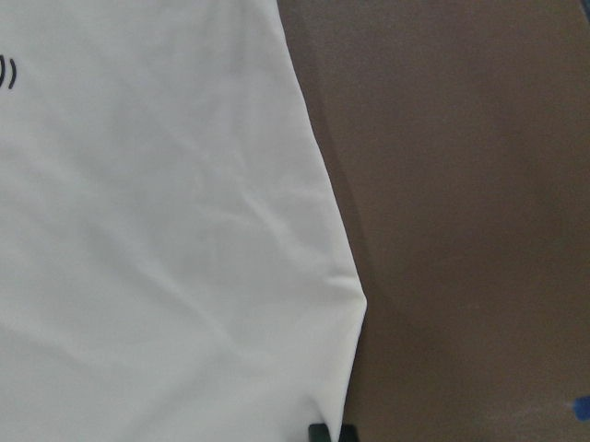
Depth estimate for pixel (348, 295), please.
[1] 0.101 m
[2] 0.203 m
[2]

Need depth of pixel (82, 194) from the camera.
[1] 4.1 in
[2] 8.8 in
[2]

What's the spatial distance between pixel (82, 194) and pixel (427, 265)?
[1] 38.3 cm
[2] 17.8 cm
[2]

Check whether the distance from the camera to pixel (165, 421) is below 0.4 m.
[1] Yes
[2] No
[1]

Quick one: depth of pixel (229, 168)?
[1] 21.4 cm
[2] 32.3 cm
[1]

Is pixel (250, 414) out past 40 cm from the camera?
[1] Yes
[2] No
[2]

